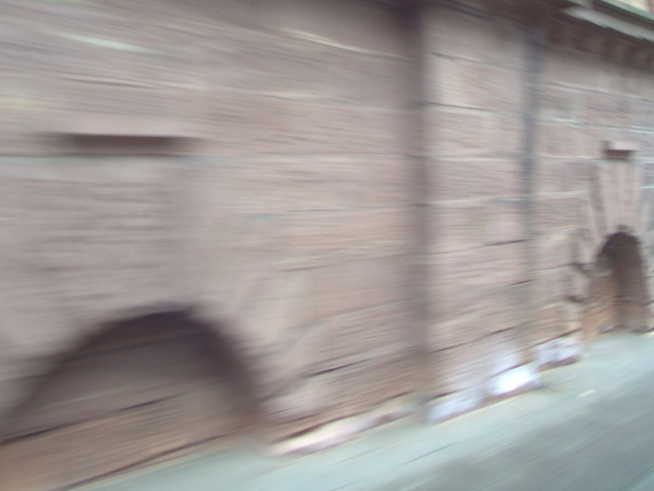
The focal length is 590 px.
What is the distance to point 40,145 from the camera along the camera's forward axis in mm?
2341

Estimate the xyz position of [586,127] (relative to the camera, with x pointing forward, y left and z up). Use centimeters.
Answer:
(518, -228, 99)

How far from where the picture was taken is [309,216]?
3237 millimetres

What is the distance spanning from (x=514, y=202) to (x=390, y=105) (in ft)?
3.99

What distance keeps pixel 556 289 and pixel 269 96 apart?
3.19m

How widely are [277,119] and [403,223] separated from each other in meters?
1.09

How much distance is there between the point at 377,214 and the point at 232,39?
51.5 inches

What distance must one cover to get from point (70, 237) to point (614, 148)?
4918 mm

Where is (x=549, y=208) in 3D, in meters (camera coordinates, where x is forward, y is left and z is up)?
(4.86, -1.82, 0.30)

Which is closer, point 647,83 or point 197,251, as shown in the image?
point 197,251

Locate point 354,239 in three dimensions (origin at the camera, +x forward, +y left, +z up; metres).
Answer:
(3.47, -0.16, 0.04)

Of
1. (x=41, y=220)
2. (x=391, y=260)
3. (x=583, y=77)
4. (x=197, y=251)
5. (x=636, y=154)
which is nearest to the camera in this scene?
(x=41, y=220)

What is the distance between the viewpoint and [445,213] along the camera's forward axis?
370cm

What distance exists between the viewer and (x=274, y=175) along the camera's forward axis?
10.1 ft

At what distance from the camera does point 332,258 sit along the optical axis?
3.36m

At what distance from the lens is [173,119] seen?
2609 mm

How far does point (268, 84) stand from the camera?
9.89ft

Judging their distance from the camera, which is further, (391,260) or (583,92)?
(583,92)

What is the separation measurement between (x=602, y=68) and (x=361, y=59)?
9.85 ft

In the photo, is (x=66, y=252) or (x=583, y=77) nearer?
(x=66, y=252)

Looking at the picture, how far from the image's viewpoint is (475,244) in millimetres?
3926

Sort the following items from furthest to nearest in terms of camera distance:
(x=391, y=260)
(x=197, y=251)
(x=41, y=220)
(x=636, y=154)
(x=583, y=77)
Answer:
(x=636, y=154), (x=583, y=77), (x=391, y=260), (x=197, y=251), (x=41, y=220)

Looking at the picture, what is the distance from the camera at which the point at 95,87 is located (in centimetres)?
246
